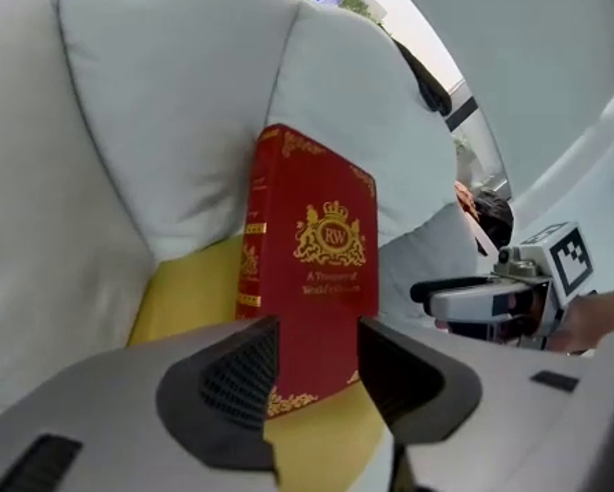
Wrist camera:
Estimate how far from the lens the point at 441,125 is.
12.6 in

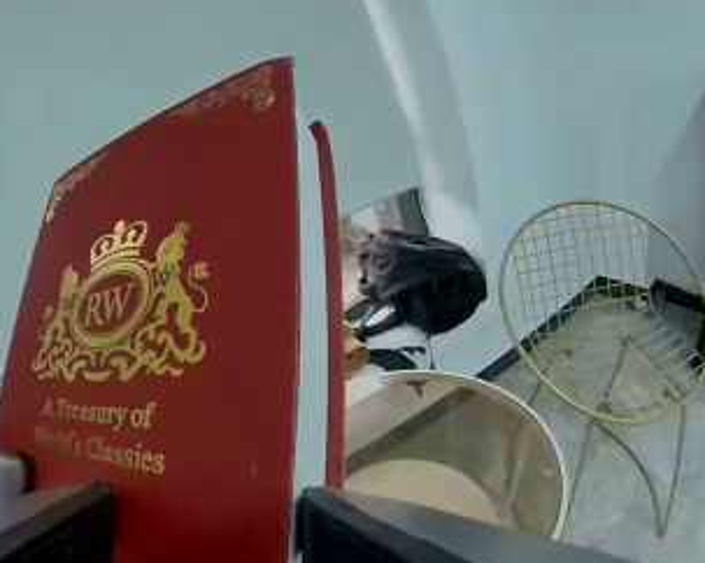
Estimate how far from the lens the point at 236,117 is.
5.0 in

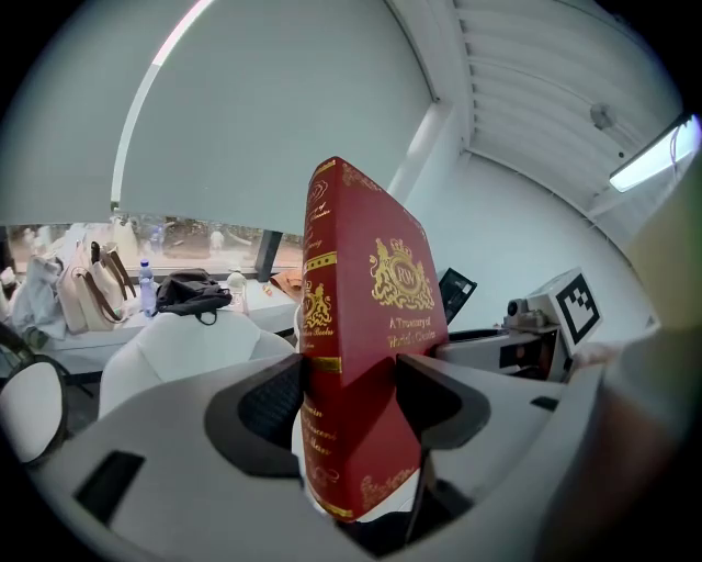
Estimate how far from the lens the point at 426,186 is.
61.7 in

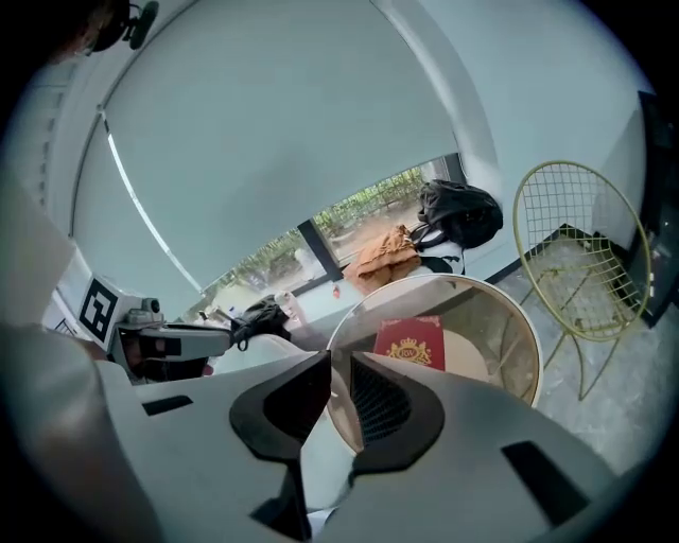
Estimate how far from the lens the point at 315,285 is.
40.3 in

